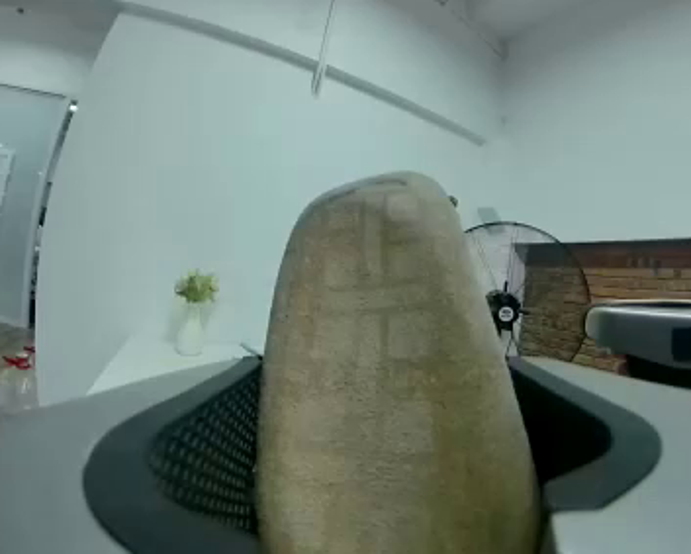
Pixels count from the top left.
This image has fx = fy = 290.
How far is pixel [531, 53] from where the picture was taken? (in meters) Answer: around 1.470 m
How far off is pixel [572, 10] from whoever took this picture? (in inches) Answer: around 45.4 in
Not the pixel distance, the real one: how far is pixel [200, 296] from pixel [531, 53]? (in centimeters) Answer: around 248.2 cm
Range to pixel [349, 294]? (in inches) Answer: around 3.2 in
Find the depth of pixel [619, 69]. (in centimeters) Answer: around 98.4 cm
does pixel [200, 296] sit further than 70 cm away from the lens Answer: yes
